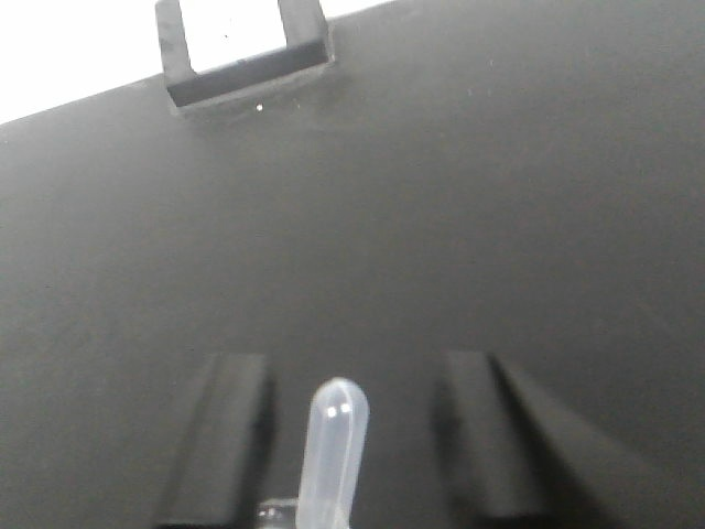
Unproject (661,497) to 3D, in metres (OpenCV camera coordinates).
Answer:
(0.036, 0.029, 0.064)

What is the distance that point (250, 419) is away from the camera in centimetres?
9.0

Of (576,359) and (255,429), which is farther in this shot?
(576,359)

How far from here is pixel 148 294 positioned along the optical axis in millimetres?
326

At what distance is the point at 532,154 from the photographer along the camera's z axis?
12.32 inches

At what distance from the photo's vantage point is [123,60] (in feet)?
1.745

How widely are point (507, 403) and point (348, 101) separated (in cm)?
34.7

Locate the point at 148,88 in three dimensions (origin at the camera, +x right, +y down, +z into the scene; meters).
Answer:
(-0.196, -0.154, 0.527)

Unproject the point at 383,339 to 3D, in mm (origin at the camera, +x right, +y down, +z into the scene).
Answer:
(15, 44, 256)

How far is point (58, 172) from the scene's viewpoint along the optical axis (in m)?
0.466

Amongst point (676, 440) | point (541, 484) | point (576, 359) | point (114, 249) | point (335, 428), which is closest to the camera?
point (541, 484)

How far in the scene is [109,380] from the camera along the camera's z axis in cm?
28.8

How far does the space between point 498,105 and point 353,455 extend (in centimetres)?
27.0

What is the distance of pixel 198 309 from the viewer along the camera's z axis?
0.306 metres

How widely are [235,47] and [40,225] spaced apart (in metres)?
0.209

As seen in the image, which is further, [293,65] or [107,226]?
[293,65]

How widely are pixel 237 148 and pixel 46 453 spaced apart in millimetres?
235

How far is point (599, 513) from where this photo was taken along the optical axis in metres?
0.063

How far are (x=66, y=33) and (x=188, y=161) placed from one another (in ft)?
0.704

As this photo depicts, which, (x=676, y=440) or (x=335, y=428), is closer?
(x=335, y=428)

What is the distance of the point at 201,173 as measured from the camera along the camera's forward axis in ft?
1.318

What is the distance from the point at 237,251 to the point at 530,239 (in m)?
0.169

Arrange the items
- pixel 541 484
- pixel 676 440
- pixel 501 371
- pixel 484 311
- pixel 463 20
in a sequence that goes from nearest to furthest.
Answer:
pixel 541 484 → pixel 501 371 → pixel 676 440 → pixel 484 311 → pixel 463 20
